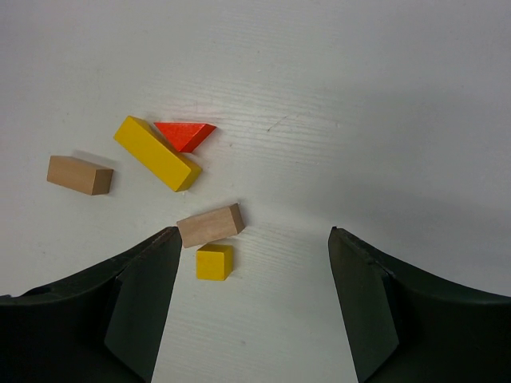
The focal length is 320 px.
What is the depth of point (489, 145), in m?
0.236
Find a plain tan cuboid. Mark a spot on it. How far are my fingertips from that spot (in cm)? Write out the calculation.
Where the fingertips would meet: at (252, 234), depth ≈ 14.9 cm
Plain tan cuboid: at (215, 225), depth ≈ 26.0 cm
Forward = object depth − fingertip depth = 26.0 − 14.9 = 11.1 cm
Right of the fingertips ≈ -3.0 cm
Down from the fingertips ≈ 0.8 cm
Straight-line distance = √(forward² + right² + down²) = √(11.1² + (-3.0)² + 0.8²) = 11.5 cm
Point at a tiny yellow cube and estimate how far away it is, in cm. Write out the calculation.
Position in the image: (213, 257)
Edges: (196, 262), (232, 262)
Span in the image = 232 − 196 = 36 px
Physical span ≈ 3.1 cm
Distance = focal length × physical span ÷ span in the image = 320 × 3.1 ÷ 36 = 27.6 cm
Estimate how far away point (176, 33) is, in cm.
27.7
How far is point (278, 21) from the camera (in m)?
0.259
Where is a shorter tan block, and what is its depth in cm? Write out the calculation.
Position in the image: (82, 175)
Edges: (49, 166), (109, 184)
Span in the image = √((109 − 49)² + (184 − 166)²) = 63 px
Physical span ≈ 5.5 cm
Distance = focal length × physical span ÷ span in the image = 320 × 5.5 ÷ 63 = 27.9 cm
